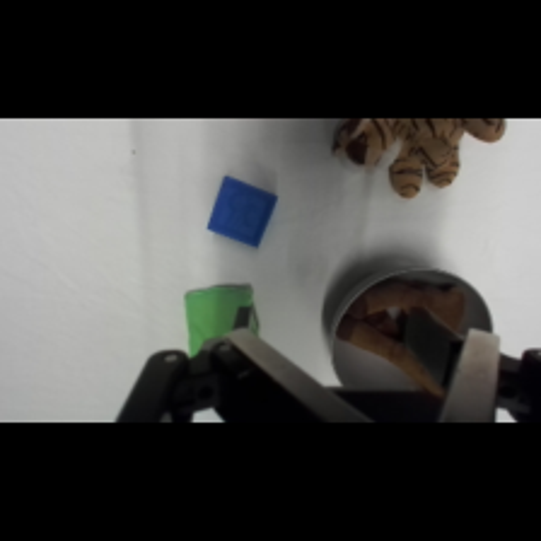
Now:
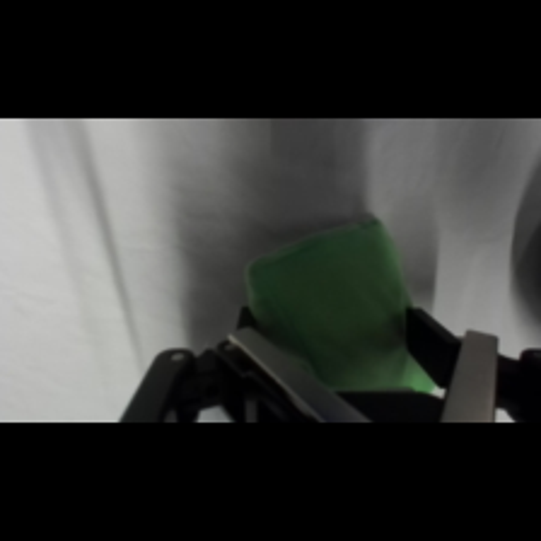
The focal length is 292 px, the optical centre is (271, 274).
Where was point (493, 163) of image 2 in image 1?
[310, 271]
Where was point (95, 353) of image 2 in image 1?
[114, 331]
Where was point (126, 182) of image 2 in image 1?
[143, 256]
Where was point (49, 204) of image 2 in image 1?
[107, 260]
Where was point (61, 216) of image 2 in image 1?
[111, 266]
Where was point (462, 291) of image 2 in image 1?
[296, 326]
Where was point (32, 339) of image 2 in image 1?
[85, 319]
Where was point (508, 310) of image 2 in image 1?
[318, 339]
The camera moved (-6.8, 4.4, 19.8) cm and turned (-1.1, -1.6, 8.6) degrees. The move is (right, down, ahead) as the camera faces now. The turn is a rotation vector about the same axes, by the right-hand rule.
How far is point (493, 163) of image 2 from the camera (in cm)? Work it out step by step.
Match in image 1: (310, 271)
Lens distortion: small
With the camera's turn undone = (310, 271) rotated by (1.1, 1.6, -8.6) degrees = (317, 259)
Shift in x = 317 - 493 = -176 px
Pixels from centre = 317 - 271 = 46 px
Depth = (focal length * move right - pixels from centre * move ahead) / shift = (292 * (-6.8) - 46 * 19.8) / (-176) = (-1985.6 - 910.8) / (-176) = -2896.4 / (-176) = 16.5 cm
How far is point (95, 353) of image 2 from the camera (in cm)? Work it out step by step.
Match in image 1: (114, 331)
Lens distortion: small
With the camera's turn undone = (114, 331) rotated by (1.1, 1.6, -8.6) degrees = (135, 346)
Shift in x = 135 - 95 = 40 px
Pixels from centre = 135 - 271 = -136 px
Depth = (focal length * move right - pixels from centre * move ahead) / shift = (292 * (-6.8) - (-136) * 19.8) / 40 = (-1985.6 - (-2692.8)) / 40 = 707.2 / 40 = 17.7 cm
